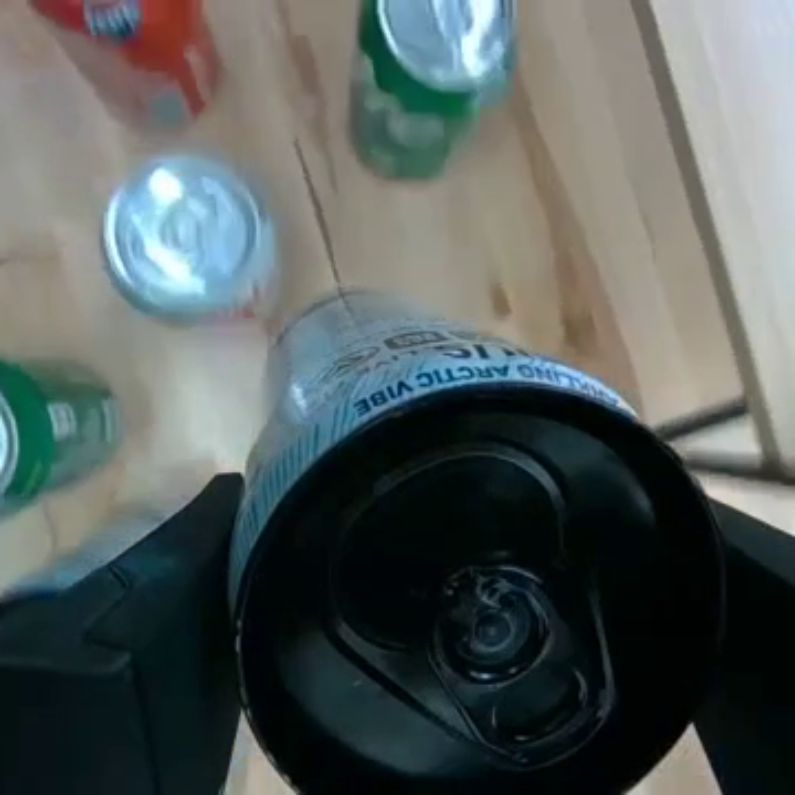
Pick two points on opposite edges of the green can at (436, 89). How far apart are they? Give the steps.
True size ~ 6.6 cm
Edge pixels: (352, 89), (506, 89)
Size in pixels = 506 - 352 = 154 px
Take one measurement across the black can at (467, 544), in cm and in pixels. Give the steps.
True size ~ 5.2 cm
Edge pixels: (235, 544), (718, 544)
Size in pixels = 718 - 235 = 483 px
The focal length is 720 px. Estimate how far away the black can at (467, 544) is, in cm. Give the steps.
Distance from the camera = focal length * true size / size in pixels = 720 * 5.2 / 483 = 7.8 cm
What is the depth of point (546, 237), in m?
0.397
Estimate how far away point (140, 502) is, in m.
0.373
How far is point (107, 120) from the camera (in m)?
0.369
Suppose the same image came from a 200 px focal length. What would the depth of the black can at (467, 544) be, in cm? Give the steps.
Distance from the camera = focal length * true size / size in pixels = 200 * 5.2 / 483 = 2.2 cm
